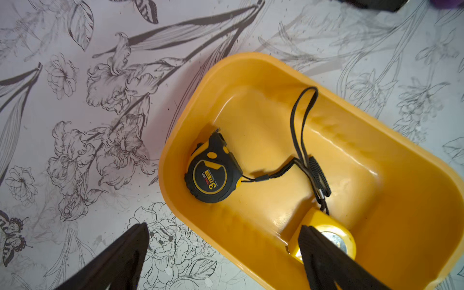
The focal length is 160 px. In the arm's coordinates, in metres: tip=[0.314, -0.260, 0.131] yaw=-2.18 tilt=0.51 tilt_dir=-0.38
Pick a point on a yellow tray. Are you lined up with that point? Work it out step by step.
Yellow tray: pixel (395, 199)
Where the gripper would land: (235, 193)
Gap right in the image: about 0.169 m
Gap up in the image: about -0.005 m
Image right, in the arm's axes = (cos(yaw), sin(yaw)) = (cos(-2.18), sin(-2.18)) = (-0.572, -0.820)
Image up, in the arm's axes = (-sin(yaw), cos(yaw)) = (0.820, -0.572)
Move = gap right * image right + gap up * image up = 0.169 * (-0.572, -0.820) + (-0.005) * (0.820, -0.572) = (-0.101, -0.136) m
Target = tip + move = (0.314, -0.260) + (-0.101, -0.136) = (0.213, -0.396) m
Length of the move = sqrt((-0.101)^2 + (-0.136)^2) = 0.169 m
Lined up (within 0.02 m)? 0.169 >= 0.02, so no
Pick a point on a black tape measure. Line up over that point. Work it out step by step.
Black tape measure: pixel (213, 175)
Where the gripper would land: (235, 193)
Gap right in the image: about -0.025 m
Gap up in the image: about 0.018 m
Image right, in the arm's axes = (cos(yaw), sin(yaw)) = (cos(-2.18), sin(-2.18)) = (-0.572, -0.820)
Image up, in the arm's axes = (-sin(yaw), cos(yaw)) = (0.820, -0.572)
Move = gap right * image right + gap up * image up = -0.025 * (-0.572, -0.820) + 0.018 * (0.820, -0.572) = (0.029, 0.010) m
Target = tip + move = (0.314, -0.260) + (0.029, 0.010) = (0.343, -0.250) m
Length of the move = sqrt(0.029^2 + 0.010^2) = 0.031 m
Lined up already (within 0.02 m)? 0.031 >= 0.02, so no
